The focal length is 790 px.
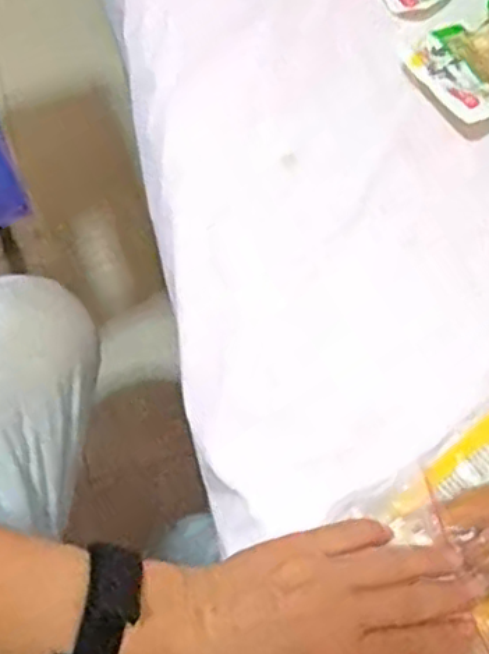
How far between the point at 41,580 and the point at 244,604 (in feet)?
0.320

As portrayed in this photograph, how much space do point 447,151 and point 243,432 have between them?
233mm

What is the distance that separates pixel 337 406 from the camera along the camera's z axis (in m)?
0.484

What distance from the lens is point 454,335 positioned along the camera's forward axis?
497 millimetres

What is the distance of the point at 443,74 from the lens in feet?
1.762

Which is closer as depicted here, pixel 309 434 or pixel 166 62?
pixel 309 434

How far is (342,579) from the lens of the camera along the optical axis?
38.4 centimetres

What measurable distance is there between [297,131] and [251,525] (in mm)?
264

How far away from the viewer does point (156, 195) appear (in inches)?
23.06

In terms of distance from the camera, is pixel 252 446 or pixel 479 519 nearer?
pixel 479 519

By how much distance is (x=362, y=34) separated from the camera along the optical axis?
22.21 inches

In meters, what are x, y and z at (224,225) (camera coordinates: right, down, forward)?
(-0.013, -0.071, 0.551)

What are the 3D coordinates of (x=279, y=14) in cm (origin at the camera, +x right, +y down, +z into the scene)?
(2.5, -22.7, 57.8)

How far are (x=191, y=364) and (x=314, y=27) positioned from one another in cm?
25.8

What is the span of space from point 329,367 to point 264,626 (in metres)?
0.173

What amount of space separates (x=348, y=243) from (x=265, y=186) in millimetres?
72

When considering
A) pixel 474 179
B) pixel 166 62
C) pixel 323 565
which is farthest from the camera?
pixel 166 62

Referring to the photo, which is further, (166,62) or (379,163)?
(166,62)

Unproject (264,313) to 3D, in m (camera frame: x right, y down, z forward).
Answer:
(0.013, -0.009, 0.527)

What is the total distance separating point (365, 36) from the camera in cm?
56.3

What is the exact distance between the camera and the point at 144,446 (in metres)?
0.996

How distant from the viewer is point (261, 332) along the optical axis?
20.64 inches

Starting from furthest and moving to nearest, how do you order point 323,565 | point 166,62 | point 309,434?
point 166,62
point 309,434
point 323,565
